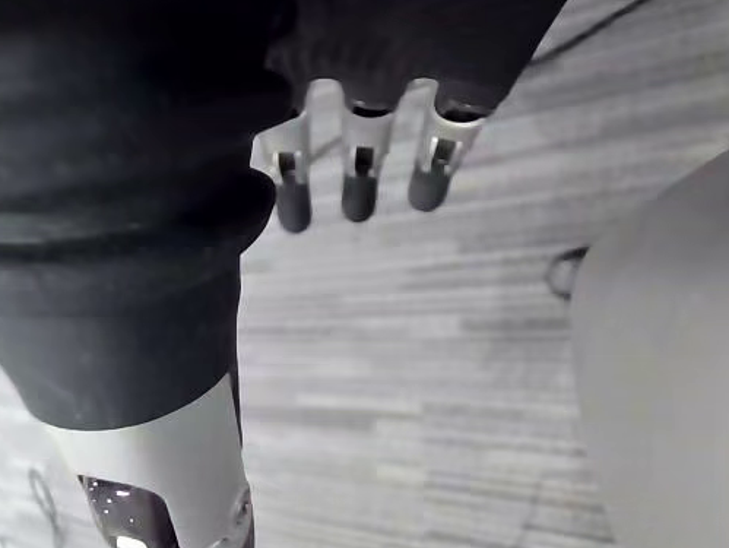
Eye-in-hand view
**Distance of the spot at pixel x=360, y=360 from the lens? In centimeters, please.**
74.2 cm or so.

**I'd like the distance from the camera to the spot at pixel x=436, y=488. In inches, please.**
Approximately 26.6 in.

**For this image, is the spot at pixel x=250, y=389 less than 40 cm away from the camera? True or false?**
False

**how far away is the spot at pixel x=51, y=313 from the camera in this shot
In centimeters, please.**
Estimated at 5.6 cm.

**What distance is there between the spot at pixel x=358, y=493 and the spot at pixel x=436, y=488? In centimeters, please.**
I'd say 14.3 cm.

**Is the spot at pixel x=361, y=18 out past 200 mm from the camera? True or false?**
False

